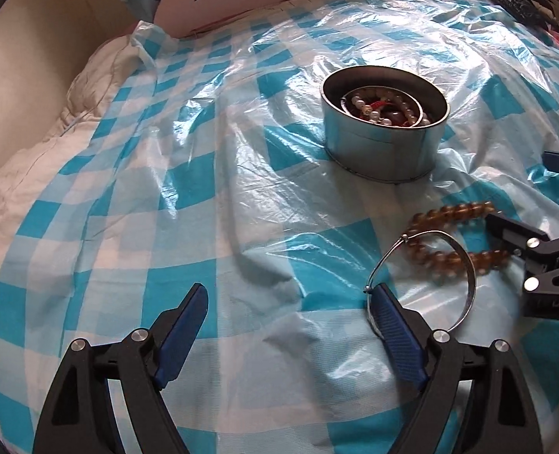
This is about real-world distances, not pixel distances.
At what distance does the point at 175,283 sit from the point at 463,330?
6.85 inches

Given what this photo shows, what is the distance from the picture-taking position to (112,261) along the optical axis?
15.8 cm

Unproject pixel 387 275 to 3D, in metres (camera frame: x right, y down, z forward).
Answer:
(0.058, 0.026, 0.119)

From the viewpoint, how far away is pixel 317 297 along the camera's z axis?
108 millimetres

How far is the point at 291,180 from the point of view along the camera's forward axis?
169 millimetres

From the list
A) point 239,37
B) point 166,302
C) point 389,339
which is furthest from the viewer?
point 239,37

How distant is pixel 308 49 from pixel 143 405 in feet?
1.324

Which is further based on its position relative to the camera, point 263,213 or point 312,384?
point 263,213

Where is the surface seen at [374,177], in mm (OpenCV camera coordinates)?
(66, -35, 156)

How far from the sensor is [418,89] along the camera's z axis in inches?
5.93

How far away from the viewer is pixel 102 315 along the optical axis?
0.127m

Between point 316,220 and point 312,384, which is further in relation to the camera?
point 316,220

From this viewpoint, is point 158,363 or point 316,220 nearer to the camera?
point 158,363

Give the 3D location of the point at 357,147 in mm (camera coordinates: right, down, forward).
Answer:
(50, -51, 142)

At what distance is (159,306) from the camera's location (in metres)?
0.139

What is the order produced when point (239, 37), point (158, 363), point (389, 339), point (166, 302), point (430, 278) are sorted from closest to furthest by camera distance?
point (158, 363) < point (389, 339) < point (430, 278) < point (166, 302) < point (239, 37)

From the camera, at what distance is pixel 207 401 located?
3.91 inches

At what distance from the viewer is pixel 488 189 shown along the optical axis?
12.1cm

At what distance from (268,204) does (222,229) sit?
0.038 metres

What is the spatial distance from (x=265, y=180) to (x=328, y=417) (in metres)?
0.152

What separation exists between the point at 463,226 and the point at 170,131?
30.2 centimetres

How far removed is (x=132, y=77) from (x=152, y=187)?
0.407 m

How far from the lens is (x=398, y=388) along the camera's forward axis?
7.0 cm
